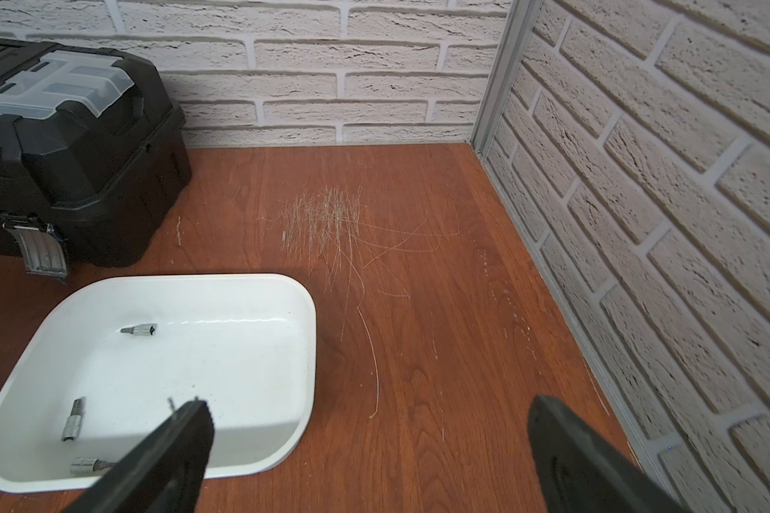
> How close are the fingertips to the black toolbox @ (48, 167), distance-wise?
383 mm
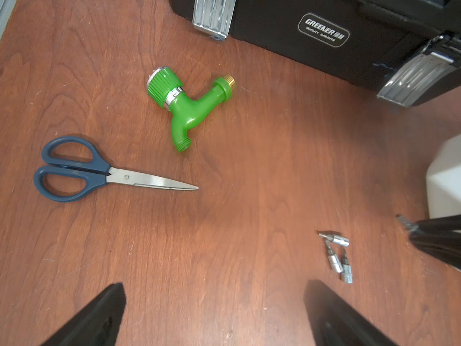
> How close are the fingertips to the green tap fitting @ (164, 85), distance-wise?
194 mm
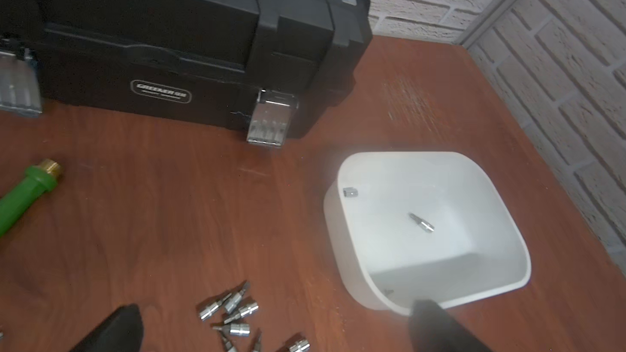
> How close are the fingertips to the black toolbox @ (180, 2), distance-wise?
225 mm
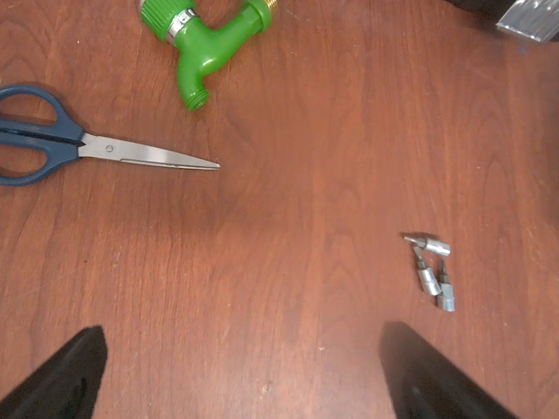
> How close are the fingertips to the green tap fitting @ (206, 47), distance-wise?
181 mm
